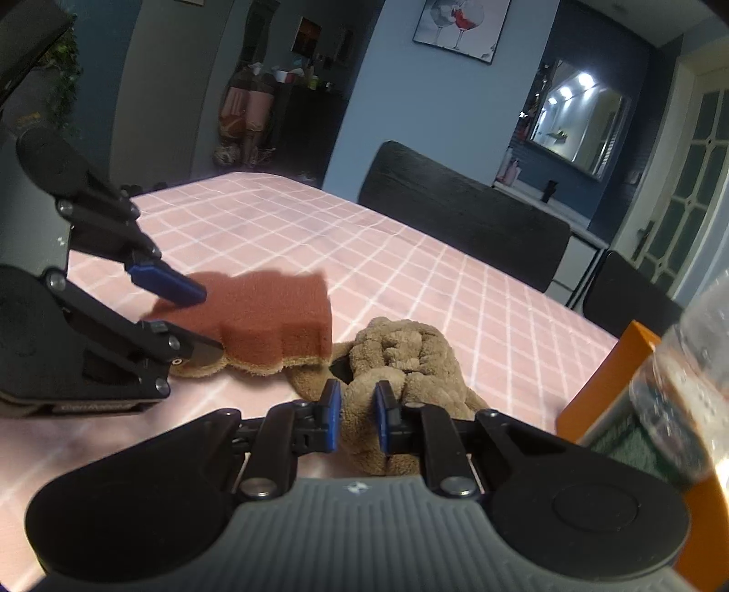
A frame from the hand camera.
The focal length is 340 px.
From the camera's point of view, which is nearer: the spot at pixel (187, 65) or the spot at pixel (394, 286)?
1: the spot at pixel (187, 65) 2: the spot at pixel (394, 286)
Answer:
2
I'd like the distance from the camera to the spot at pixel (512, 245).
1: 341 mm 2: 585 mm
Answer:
2
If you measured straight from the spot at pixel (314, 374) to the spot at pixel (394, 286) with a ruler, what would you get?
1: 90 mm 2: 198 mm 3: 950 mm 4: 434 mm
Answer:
2
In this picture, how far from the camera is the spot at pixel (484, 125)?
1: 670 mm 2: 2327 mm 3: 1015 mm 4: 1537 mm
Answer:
4
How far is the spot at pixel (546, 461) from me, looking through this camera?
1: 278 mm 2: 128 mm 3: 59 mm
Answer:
3
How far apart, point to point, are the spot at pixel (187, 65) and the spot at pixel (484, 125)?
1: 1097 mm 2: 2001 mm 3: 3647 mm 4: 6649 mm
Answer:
2
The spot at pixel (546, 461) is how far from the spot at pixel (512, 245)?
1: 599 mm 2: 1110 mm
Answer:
1
